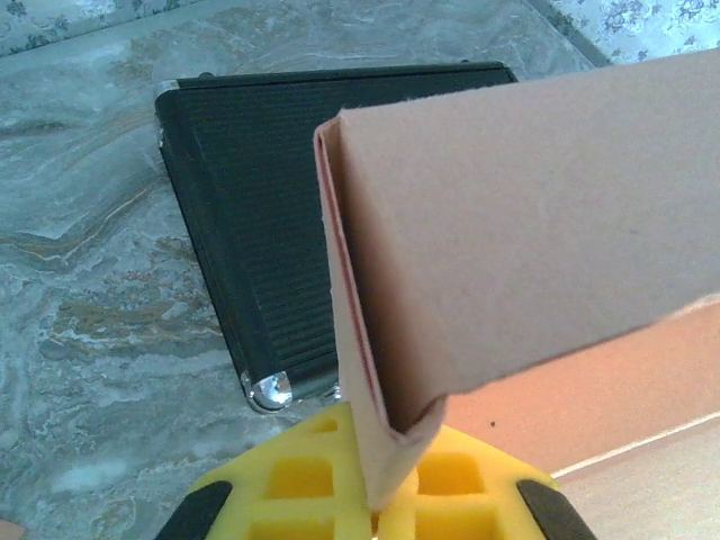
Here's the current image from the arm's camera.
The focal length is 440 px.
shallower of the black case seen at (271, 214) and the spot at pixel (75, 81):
The black case seen at (271, 214).
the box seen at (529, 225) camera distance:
5.8 centimeters.
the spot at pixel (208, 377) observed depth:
26.5 centimeters.
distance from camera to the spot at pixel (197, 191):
24.3 centimeters.
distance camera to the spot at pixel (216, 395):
26.3 centimeters.
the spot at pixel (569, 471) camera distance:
13.3 centimeters.
